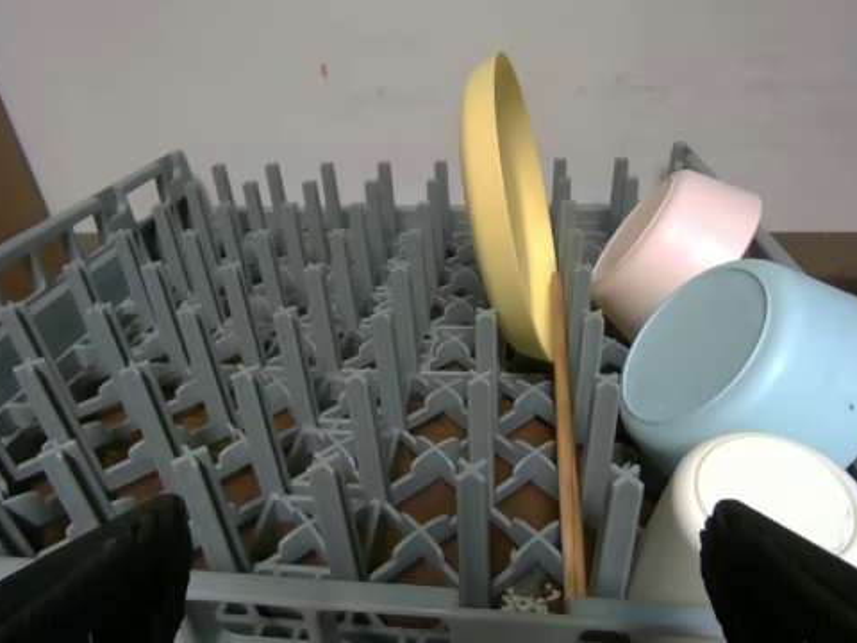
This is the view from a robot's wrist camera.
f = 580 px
Question for the scene: gripper goes 110 millimeters ahead in its facing direction — is the wooden chopstick at (561, 429) still beyond it? Reply YES or NO.
Answer:
YES.
Does the wooden chopstick at (561, 429) sit on the left-hand side of the gripper in this picture? Reply YES or NO.
Answer:
NO.
